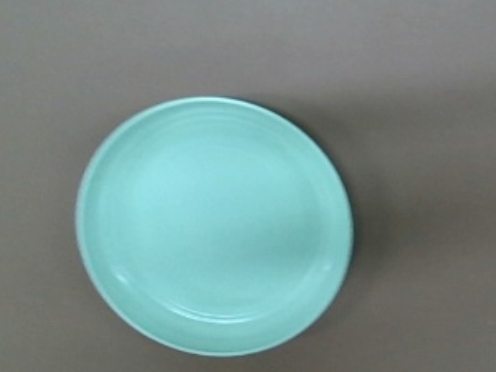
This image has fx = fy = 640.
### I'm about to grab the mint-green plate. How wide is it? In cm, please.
19.8

